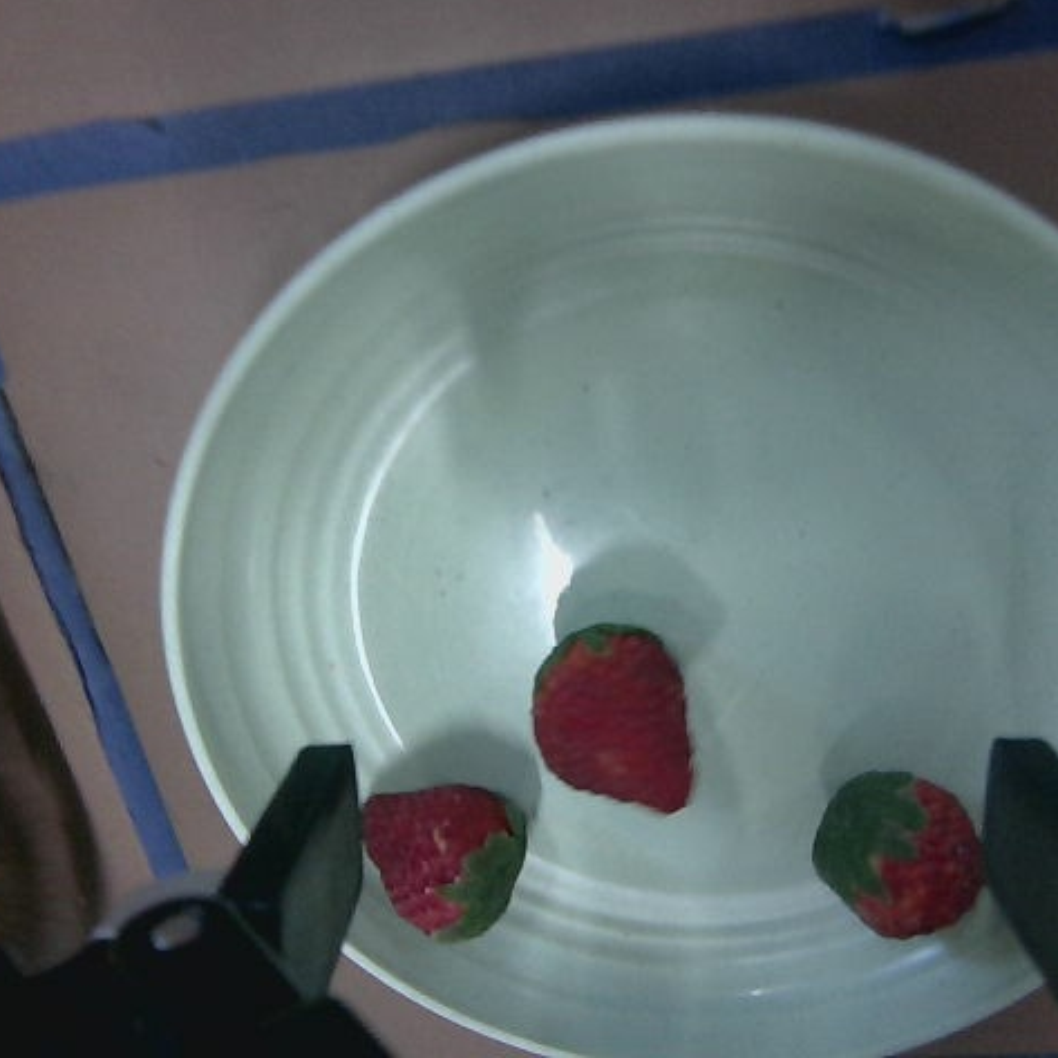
is the strawberry at column 609, row 690 thinner than 0.5 inches across
A) Yes
B) No
=> B) No
Tell me the distance from the viewpoint to the strawberry at column 609, row 690.
A) 15.1 inches
B) 29.1 inches
C) 7.8 inches
D) 56.3 inches
=> C) 7.8 inches
